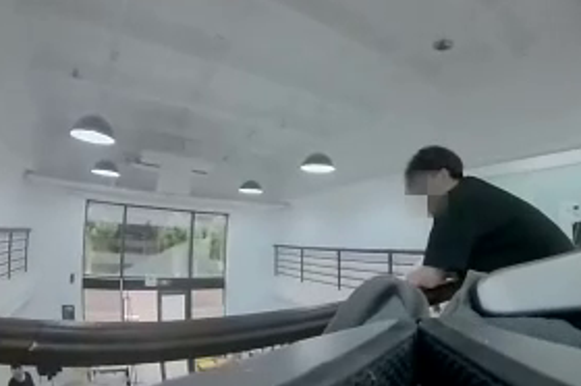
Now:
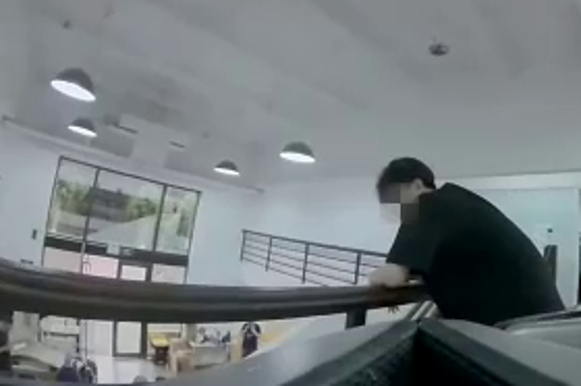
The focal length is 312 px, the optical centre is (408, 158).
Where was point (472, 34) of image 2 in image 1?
[473, 23]
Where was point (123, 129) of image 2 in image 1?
[145, 165]
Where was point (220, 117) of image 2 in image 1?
[238, 139]
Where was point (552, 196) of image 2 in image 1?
[575, 172]
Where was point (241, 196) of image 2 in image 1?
[268, 212]
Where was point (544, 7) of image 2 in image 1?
out of view
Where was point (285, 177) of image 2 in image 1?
[309, 188]
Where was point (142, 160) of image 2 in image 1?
[167, 192]
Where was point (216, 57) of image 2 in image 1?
[226, 82]
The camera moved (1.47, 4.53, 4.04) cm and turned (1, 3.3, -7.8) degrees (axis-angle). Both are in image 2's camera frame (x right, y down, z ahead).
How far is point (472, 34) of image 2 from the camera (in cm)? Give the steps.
Match in image 1: (473, 23)
Lens distortion: too large to triangulate
Depth ≈ 345.6 cm
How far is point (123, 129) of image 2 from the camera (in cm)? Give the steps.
Match in image 1: (145, 165)
Lens distortion: too large to triangulate
Depth ≈ 441.6 cm
